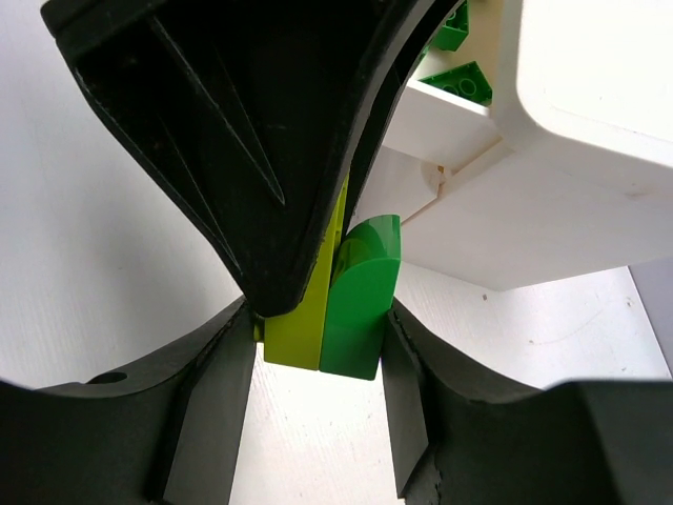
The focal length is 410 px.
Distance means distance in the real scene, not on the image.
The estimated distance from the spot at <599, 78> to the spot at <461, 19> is 11 cm.
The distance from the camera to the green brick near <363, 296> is 12 cm.
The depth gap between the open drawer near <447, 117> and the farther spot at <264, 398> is 15 cm.
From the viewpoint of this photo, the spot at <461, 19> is 29 cm away.
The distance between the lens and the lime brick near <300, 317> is 13 cm.
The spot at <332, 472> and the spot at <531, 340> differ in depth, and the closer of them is the spot at <332, 472>.
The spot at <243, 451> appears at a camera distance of 36 cm.
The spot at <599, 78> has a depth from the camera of 22 cm.
